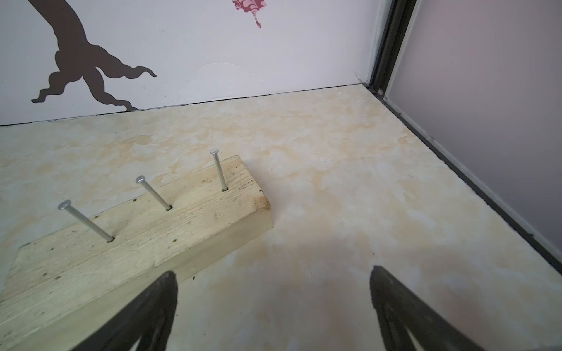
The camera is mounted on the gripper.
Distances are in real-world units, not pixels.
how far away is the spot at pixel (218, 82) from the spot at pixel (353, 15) 31 cm
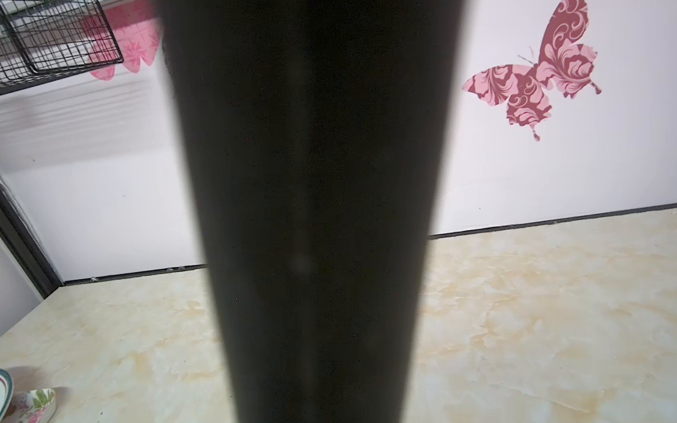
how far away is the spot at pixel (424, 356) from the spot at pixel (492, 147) 34 cm
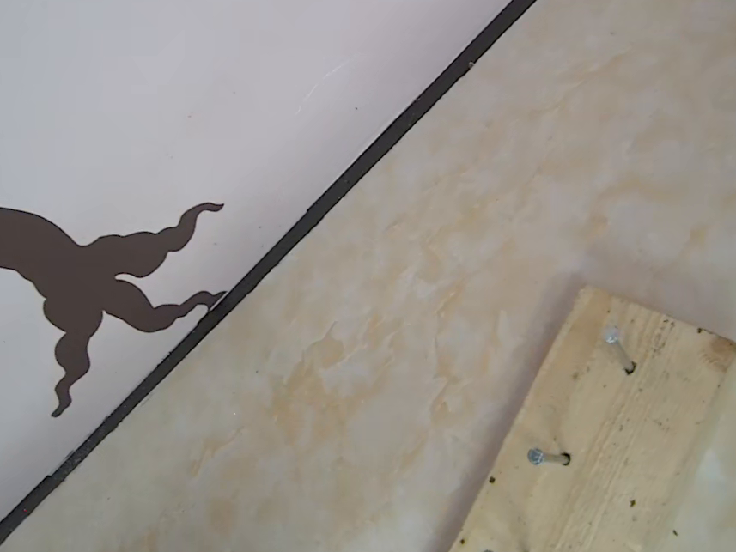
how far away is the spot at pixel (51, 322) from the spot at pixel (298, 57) 30 cm
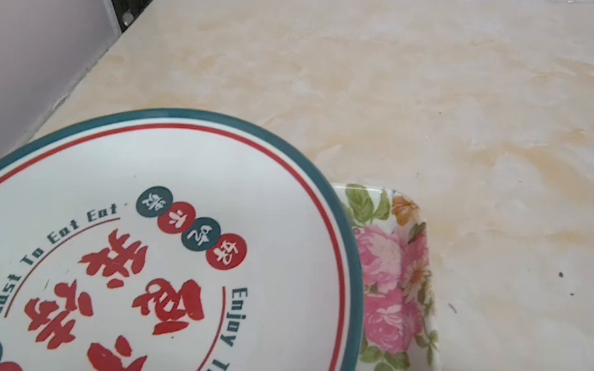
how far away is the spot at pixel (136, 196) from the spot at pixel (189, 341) 8 cm
